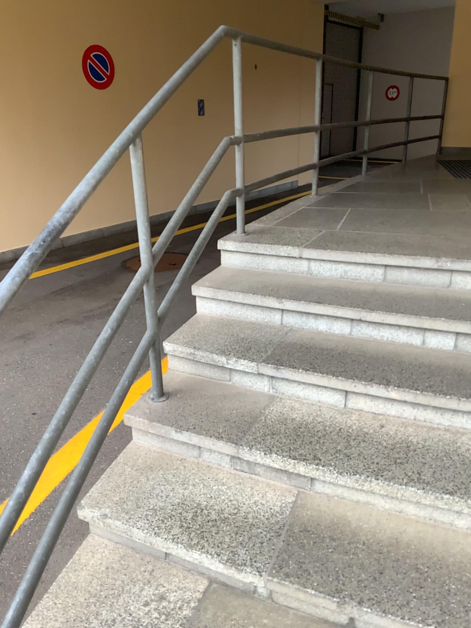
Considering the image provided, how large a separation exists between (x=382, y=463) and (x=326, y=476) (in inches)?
7.0

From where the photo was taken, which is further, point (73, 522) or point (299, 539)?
point (73, 522)

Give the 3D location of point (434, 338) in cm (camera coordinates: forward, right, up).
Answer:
(202, 77, -12)

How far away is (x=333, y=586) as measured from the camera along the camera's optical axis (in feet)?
4.47

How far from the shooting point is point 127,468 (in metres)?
1.84

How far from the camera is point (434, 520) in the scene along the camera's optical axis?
1.54 metres

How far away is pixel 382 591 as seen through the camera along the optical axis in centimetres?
134

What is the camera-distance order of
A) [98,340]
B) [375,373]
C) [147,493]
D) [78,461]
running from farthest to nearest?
[375,373] → [147,493] → [78,461] → [98,340]

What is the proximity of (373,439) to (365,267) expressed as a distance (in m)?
0.88

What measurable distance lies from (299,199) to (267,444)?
2.05 m

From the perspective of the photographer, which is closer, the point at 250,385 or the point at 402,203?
the point at 250,385

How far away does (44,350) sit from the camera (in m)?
3.52

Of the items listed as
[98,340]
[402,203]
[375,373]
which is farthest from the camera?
[402,203]

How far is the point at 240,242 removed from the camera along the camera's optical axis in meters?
2.56

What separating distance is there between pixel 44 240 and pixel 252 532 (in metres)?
1.01

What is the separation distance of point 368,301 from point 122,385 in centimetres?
105

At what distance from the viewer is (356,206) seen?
3260mm

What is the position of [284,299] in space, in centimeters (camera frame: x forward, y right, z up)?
(223, 21, 3)

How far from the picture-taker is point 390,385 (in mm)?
1798

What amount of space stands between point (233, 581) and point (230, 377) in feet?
2.49

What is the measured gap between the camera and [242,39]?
256cm

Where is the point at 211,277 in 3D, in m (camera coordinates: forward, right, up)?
(2.45, -0.11, 0.14)

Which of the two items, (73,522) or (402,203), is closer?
(73,522)
